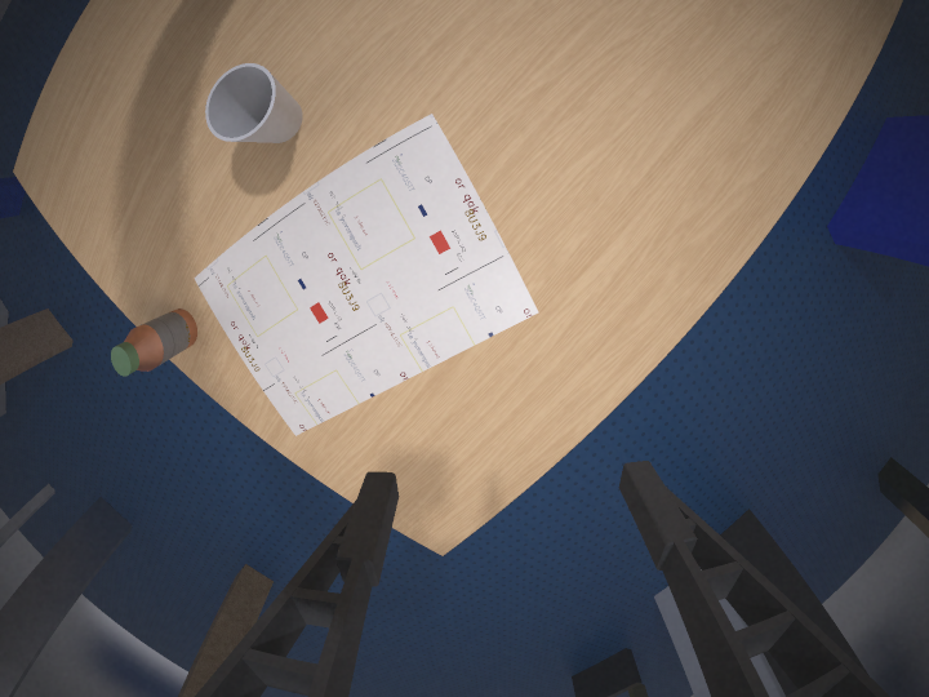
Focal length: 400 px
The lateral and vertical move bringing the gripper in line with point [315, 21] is 6.4 inches to the left and 11.1 inches up.
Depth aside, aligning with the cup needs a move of 8.3 inches to the left and 7.5 inches up.
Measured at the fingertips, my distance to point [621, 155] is 13.0 inches.
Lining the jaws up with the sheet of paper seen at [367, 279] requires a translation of 4.3 inches to the left and 0.7 inches up.
